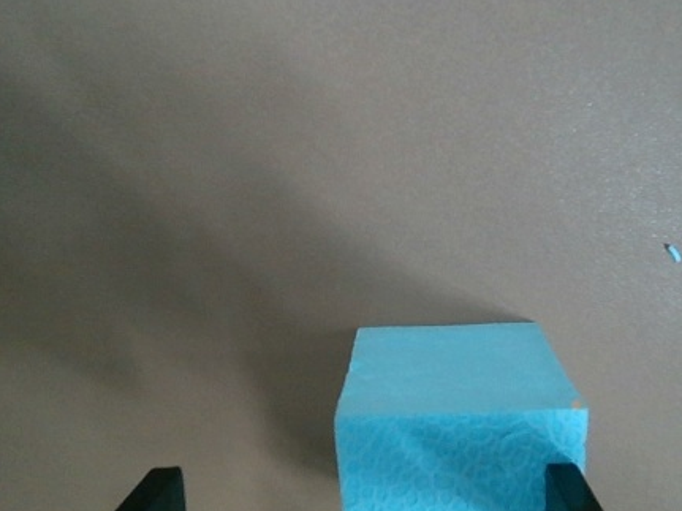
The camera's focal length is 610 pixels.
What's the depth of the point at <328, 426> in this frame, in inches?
The point at <328, 426> has a depth from the camera of 8.1 in.

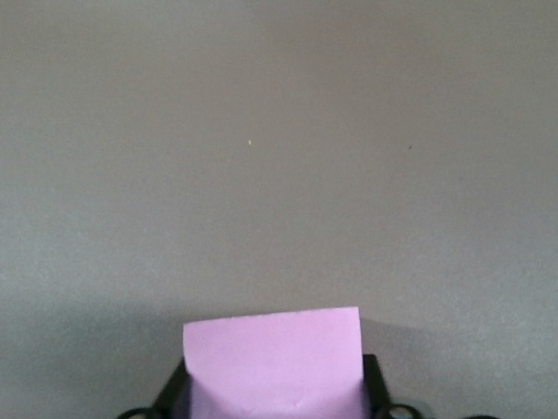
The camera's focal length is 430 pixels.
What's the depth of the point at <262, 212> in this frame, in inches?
The point at <262, 212> has a depth from the camera of 8.4 in.

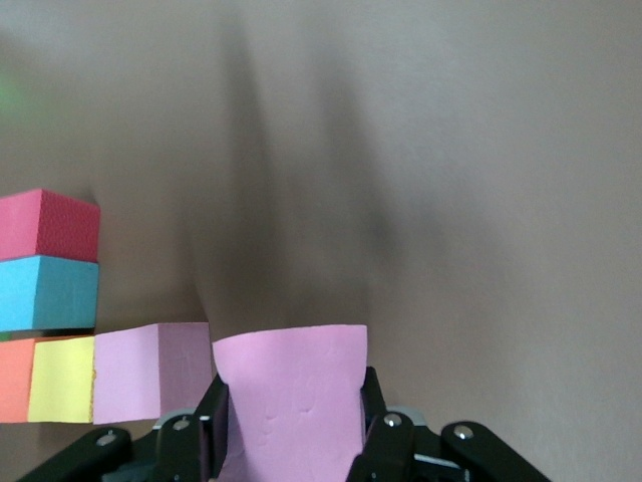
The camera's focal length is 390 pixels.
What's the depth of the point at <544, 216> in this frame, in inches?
The point at <544, 216> has a depth from the camera of 10.0 in.

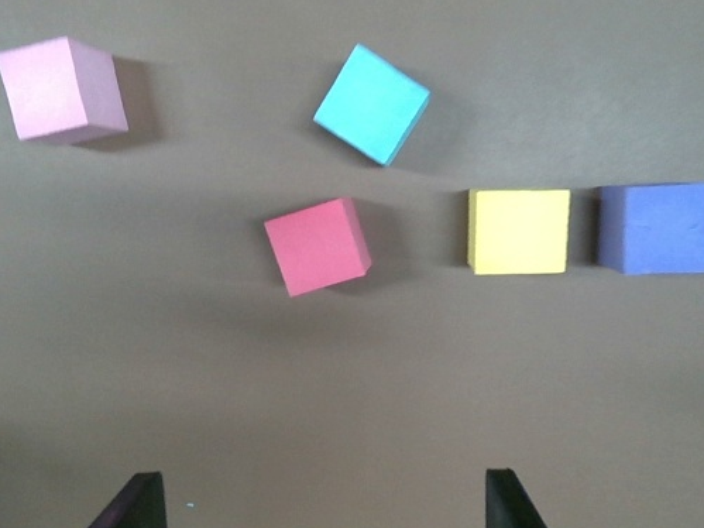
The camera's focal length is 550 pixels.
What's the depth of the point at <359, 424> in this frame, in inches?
The point at <359, 424> has a depth from the camera of 18.9 in.

